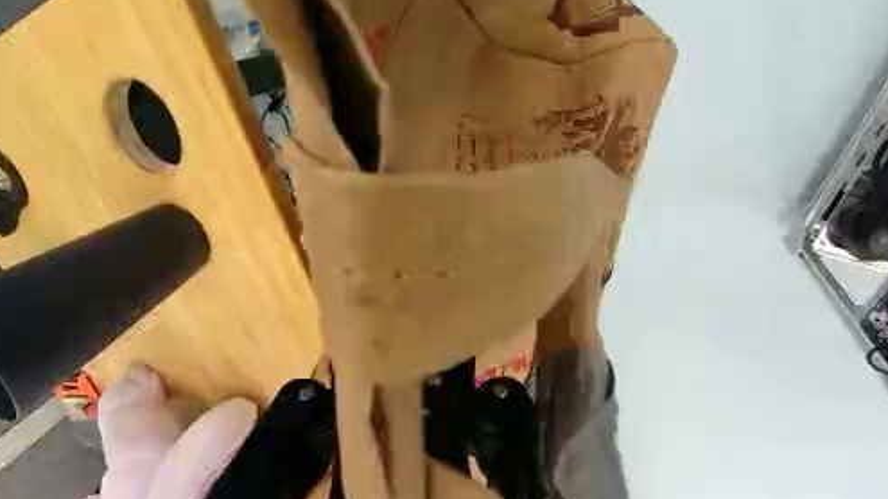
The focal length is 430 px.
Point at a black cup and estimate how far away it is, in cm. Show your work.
Location: (67, 307)
Opposite edges: (48, 252), (97, 352)
Apparent span = sqrt((97 - 48)**2 + (352 - 252)**2) = 111 px
Real span ~ 7.5 cm
Depth = focal length * real span / apparent span = 430 * 7.5 / 111 = 29.1 cm
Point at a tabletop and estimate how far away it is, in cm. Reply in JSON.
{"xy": [235, 282], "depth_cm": 39.0}
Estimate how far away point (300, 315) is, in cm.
37.6
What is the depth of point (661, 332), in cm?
100.8
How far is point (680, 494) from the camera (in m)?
1.185
